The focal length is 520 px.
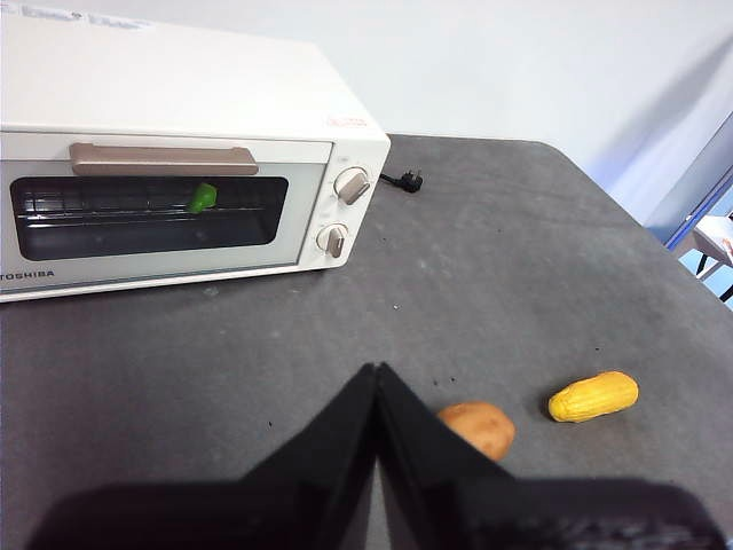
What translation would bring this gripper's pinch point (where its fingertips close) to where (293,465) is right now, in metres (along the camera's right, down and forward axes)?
(-0.014, 0.000, -0.041)

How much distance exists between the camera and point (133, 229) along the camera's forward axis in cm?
46.7

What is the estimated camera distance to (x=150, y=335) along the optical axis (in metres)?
0.506

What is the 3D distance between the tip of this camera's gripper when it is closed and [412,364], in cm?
46.6

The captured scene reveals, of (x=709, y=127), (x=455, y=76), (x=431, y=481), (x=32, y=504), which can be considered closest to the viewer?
(x=431, y=481)

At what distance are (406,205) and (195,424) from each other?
1.564ft

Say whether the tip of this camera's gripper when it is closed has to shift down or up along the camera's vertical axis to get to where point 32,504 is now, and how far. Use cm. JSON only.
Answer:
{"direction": "down", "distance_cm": 13.6}

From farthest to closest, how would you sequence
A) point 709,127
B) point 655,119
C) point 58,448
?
point 709,127, point 655,119, point 58,448

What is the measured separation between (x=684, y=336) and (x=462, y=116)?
0.556m

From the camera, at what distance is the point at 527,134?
1149 millimetres

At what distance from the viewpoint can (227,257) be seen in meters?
0.535

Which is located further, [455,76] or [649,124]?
[649,124]

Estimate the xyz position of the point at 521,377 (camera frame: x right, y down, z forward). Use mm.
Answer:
(175, 122, 624)

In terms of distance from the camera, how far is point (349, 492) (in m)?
0.088

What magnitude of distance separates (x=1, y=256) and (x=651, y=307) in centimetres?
84.2

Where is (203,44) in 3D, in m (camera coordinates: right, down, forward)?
(-0.172, -0.232, 0.522)

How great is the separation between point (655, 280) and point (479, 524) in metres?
0.956

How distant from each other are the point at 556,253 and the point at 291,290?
46.6cm

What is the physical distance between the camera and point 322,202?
0.528m

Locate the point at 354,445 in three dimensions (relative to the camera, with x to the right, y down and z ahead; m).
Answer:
(-0.004, 0.029, 0.090)

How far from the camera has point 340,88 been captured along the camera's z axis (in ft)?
1.805

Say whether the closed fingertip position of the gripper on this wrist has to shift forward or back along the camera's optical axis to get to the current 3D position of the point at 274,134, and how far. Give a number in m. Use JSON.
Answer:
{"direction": "forward", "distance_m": 0.322}

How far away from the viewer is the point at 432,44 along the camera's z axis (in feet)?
2.882

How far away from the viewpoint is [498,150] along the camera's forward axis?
106.9 cm

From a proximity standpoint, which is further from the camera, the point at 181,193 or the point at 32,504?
the point at 181,193

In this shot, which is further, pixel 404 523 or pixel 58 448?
pixel 58 448

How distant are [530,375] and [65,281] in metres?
0.507
